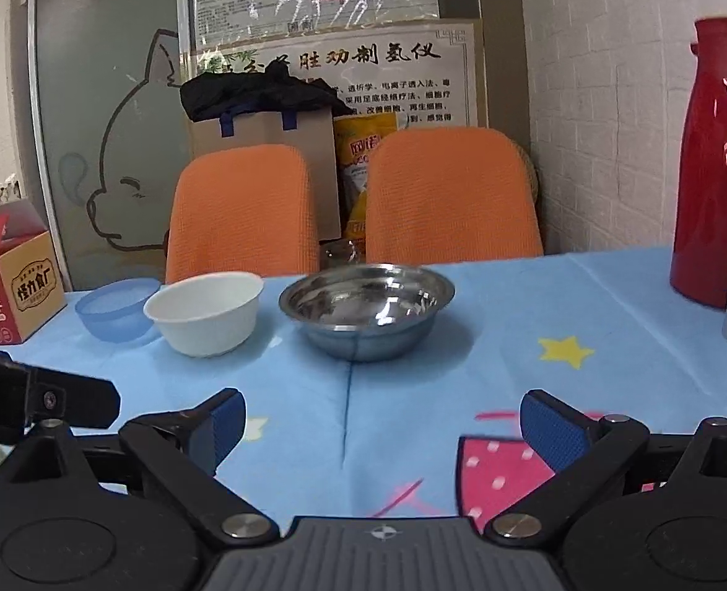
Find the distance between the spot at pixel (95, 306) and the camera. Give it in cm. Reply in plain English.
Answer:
The spot at pixel (95, 306) appears at a camera distance of 45.3 cm.
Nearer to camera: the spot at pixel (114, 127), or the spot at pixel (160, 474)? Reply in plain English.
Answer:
Between the spot at pixel (114, 127) and the spot at pixel (160, 474), the one closer to the camera is the spot at pixel (160, 474).
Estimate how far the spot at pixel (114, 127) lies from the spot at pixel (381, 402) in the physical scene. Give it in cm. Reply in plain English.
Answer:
The direct distance between the spot at pixel (381, 402) and the spot at pixel (114, 127) works out to 157.7 cm.
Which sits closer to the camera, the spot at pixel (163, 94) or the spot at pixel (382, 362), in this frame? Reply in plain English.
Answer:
Comparing the spot at pixel (163, 94) and the spot at pixel (382, 362), the smaller distance from the camera belongs to the spot at pixel (382, 362).
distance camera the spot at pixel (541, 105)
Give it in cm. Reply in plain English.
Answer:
The camera's distance to the spot at pixel (541, 105) comes out to 115.5 cm.
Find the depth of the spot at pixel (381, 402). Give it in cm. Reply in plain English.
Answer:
From where the picture was taken, the spot at pixel (381, 402) is about 31.0 cm away.
